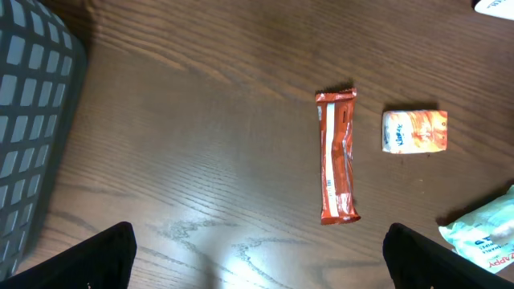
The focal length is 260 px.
The packet at x=414, y=129 has a width of 53mm.
The longest side of the packet at x=414, y=129 is approximately 78mm.
